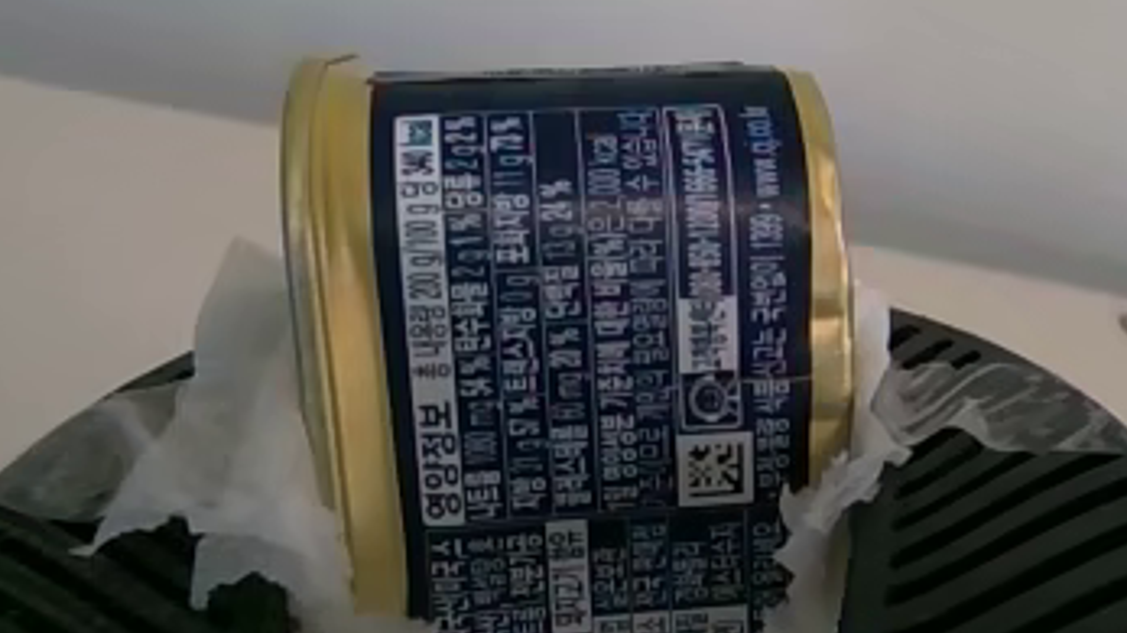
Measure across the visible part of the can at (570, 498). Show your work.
Actual span ≈ 4.0 cm
Endpoints: (347, 524), (818, 471)
Span in the image = √((818 − 347)² + (524 − 471)²) = 474 px
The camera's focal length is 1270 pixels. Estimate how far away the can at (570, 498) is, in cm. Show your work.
Distance = focal length × actual span / span in the image = 1270 × 4.0 / 474 = 10.7 cm
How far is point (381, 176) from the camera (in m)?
0.10
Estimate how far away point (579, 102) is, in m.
0.10
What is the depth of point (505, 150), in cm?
10.4
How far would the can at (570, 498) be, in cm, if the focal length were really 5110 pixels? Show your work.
Distance = focal length × actual span / span in the image = 5110 × 4.0 / 474 = 43.1 cm
